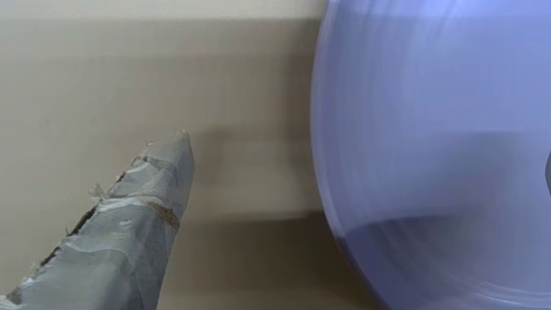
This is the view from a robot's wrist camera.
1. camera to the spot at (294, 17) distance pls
About 13.5 cm.
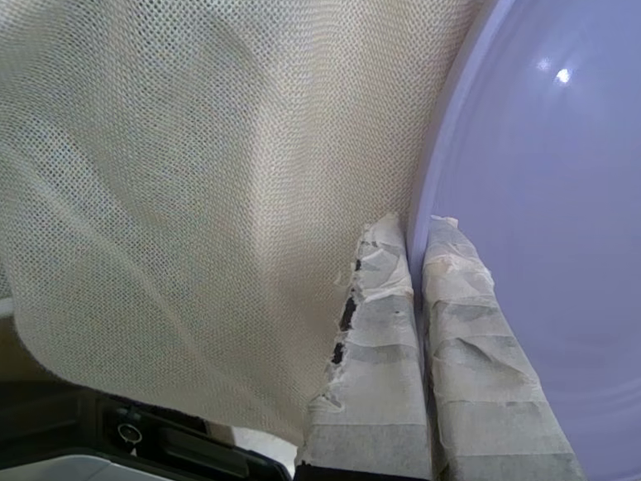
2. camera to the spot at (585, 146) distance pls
About 15.1 cm.
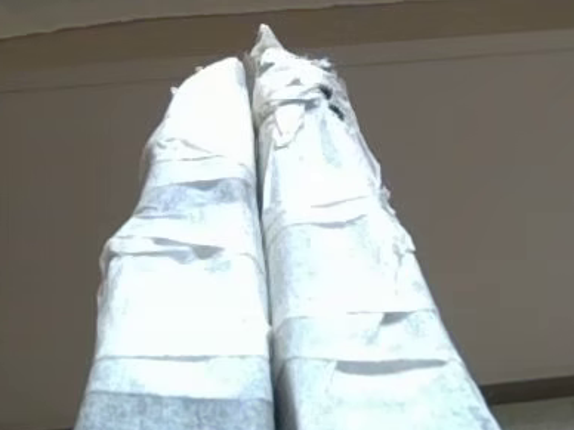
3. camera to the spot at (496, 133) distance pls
About 58.8 cm.
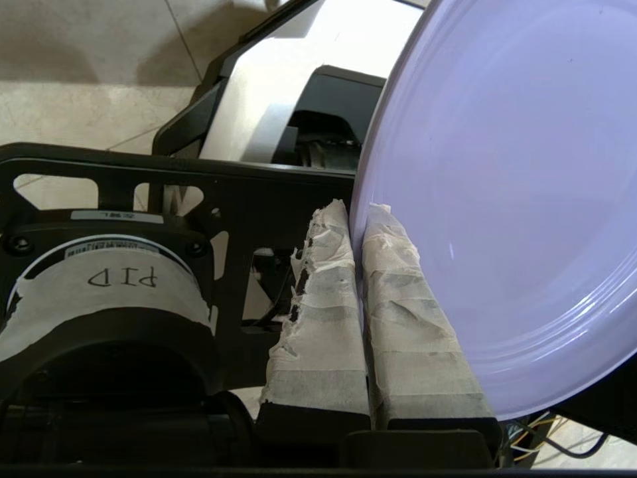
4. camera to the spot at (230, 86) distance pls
About 49.9 cm.
